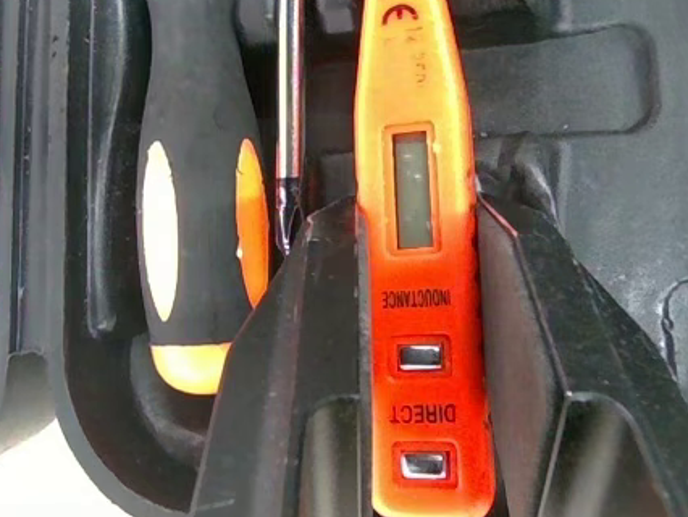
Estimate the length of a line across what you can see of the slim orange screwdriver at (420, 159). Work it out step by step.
Physical size ≈ 1.7 cm
Edge pixels: (355, 162), (471, 157)
Size in the image = sqrt((471 - 355)^2 + (162 - 157)^2) = 116 px
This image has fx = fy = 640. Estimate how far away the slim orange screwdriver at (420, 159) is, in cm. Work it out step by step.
Depth = focal length * physical size / size in the image = 640 * 1.7 / 116 = 9.4 cm
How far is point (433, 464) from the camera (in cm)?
8.9
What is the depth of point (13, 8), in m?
0.121
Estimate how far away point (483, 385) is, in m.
0.089
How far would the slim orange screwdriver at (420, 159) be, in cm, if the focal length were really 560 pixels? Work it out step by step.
Depth = focal length * physical size / size in the image = 560 * 1.7 / 116 = 8.2 cm
